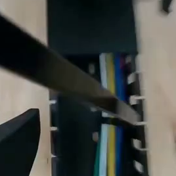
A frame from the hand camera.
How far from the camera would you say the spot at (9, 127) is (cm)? Approx. 8.3cm.
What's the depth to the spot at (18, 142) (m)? Approx. 0.081m.
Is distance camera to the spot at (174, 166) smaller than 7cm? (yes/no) No.
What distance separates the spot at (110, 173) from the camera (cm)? Approx. 13.7cm.
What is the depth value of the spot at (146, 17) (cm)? Approx. 17.0cm.
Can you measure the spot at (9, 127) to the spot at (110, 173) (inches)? Approx. 3.2in.
